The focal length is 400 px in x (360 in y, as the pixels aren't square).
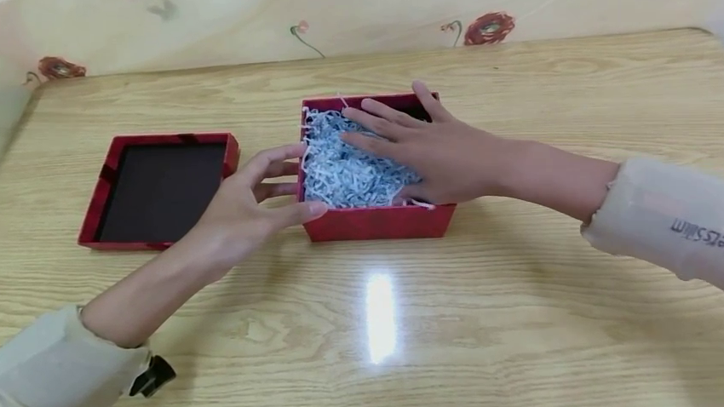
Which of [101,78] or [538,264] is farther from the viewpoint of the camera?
[101,78]

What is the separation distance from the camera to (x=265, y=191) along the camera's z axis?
40.6cm

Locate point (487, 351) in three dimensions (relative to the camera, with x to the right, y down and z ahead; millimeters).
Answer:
(116, 151, 399)

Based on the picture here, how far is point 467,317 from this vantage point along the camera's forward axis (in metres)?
0.412

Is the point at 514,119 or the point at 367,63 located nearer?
the point at 514,119

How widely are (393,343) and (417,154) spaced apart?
0.205 m

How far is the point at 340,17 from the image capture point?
517 millimetres

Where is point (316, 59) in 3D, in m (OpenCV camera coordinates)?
(-0.068, -0.241, 0.587)

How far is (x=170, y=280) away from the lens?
0.295 meters

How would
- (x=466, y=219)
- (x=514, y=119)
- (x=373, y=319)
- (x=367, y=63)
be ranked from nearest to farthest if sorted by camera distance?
(x=373, y=319) < (x=466, y=219) < (x=514, y=119) < (x=367, y=63)

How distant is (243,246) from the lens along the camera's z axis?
314 mm

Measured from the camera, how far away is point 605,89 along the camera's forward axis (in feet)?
1.722

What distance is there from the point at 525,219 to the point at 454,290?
12.1 centimetres

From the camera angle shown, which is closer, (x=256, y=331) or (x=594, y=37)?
(x=256, y=331)

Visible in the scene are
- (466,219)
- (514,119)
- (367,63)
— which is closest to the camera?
(466,219)

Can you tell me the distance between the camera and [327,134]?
0.433 m

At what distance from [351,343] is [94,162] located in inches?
16.82

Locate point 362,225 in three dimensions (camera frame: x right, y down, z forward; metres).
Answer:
(0.000, 0.023, 0.404)

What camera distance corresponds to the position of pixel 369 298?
425 mm

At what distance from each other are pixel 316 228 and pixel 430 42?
358 millimetres

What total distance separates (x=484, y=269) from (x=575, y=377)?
4.87 inches

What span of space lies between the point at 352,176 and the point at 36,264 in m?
0.392

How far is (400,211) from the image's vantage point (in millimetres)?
379
